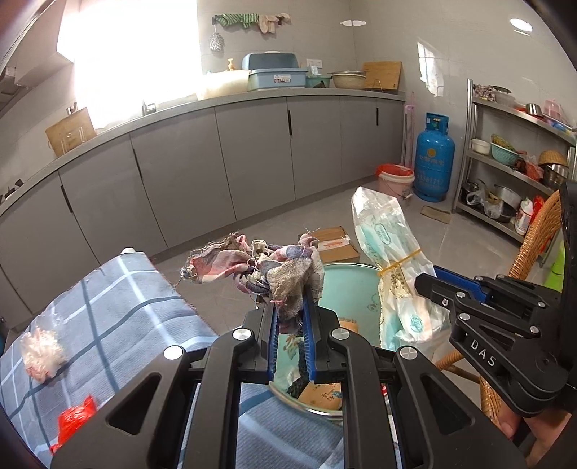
depth separation the pale green basin @ (355, 289) to point (345, 136):
41 in
the frayed plaid rag @ (260, 267) camera depth:
4 in
point (405, 165) z-depth:
70 in
the blue checked tablecloth @ (119, 314) camera range:
10 in
distance from camera to point (470, 160):
46 in
range to point (387, 84):
58 in
lens-to-point (376, 103) distance:
54 in
